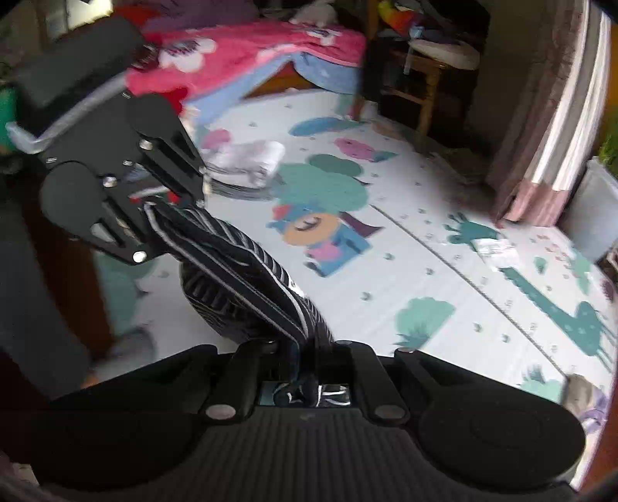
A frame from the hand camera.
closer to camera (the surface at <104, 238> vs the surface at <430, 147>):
the surface at <104, 238>
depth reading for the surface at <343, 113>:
128.2 cm
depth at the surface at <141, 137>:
19.4 cm
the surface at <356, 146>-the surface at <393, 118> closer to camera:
the surface at <356, 146>
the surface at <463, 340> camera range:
55.0 cm
